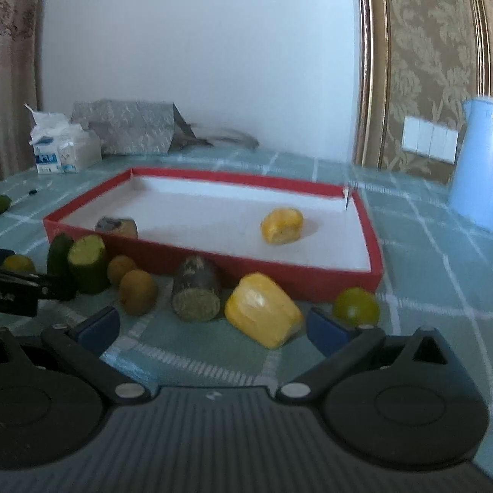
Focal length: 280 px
Planning a pinch grasp: is the yellow chunk at column 258, row 307 narrower than the 0.03 meters finger gap?
(A) Yes (B) No

(B) No

Estimate the camera's range to the yellow chunk at column 258, row 307.
(A) 0.115 meters (B) 0.168 meters

(B) 0.168 meters

